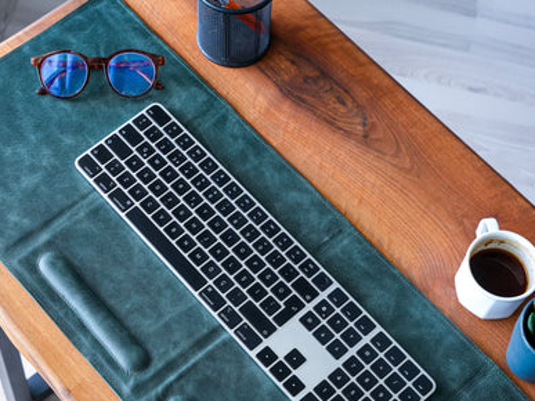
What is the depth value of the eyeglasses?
~1.34 m
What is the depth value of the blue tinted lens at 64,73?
~1.34 m
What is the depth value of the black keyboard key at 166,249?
~1.27 m
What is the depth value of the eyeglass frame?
~1.34 m
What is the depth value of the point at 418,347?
~1.25 m
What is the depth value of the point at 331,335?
~1.24 m
